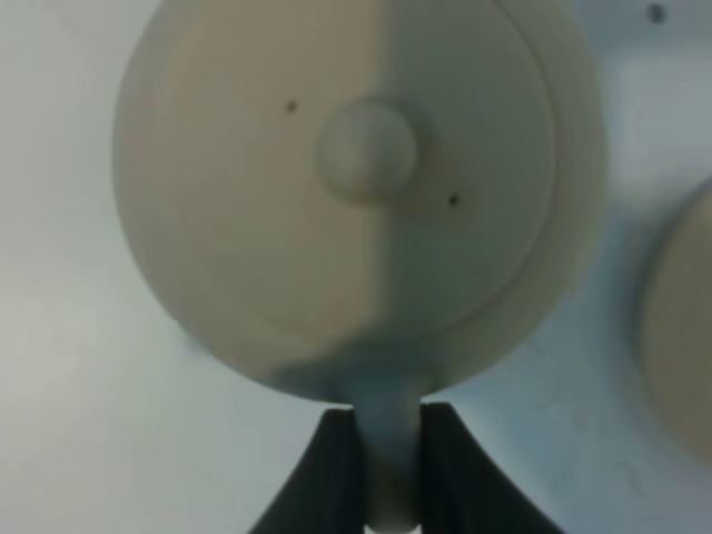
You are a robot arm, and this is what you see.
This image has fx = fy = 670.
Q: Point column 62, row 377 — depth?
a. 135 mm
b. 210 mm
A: b
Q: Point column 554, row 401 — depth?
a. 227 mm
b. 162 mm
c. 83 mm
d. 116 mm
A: a
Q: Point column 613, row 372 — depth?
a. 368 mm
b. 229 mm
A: b
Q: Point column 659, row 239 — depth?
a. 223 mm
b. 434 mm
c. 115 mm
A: a
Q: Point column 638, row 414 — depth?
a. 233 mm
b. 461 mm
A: a
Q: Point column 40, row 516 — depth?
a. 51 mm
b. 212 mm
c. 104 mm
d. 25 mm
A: b
